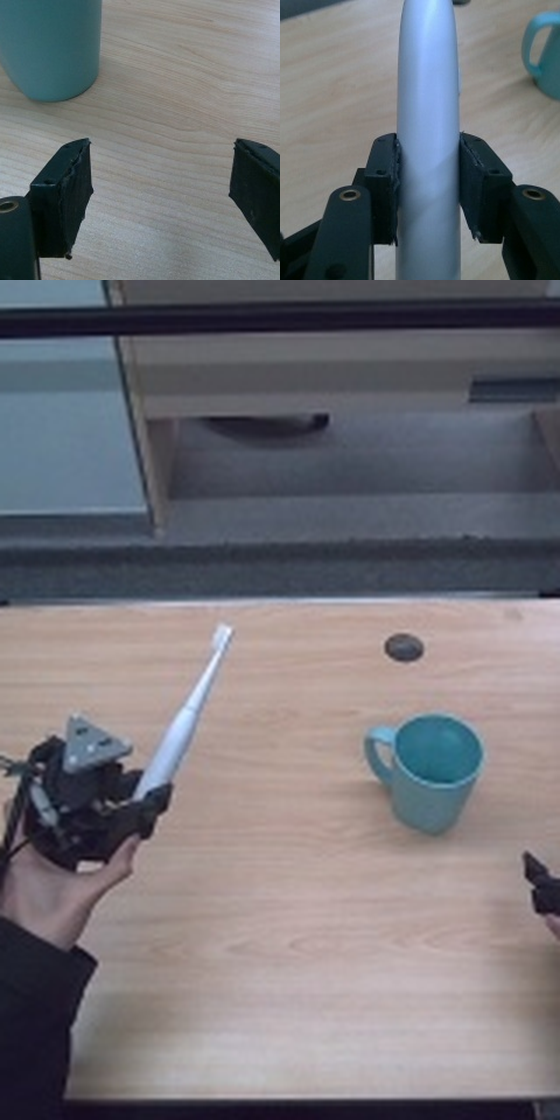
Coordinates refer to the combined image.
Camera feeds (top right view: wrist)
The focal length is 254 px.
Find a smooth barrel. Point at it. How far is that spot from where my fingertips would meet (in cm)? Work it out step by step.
Where the fingertips would meet: at (423, 156), depth ≈ 11.4 cm
Smooth barrel: at (428, 127), depth ≈ 9.3 cm
Ahead = object depth − fingertip depth = 9.3 − 11.4 = -2.1 cm
Right of the fingertips ≈ 0.0 cm
Down from the fingertips ≈ -1.2 cm
Straight-line distance = √(ahead² + right² + down²) = √((-2.1)² + 0.0² + (-1.2)²) = 2.4 cm
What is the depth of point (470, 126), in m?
0.29
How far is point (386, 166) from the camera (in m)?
0.08
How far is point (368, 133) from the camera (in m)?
0.28
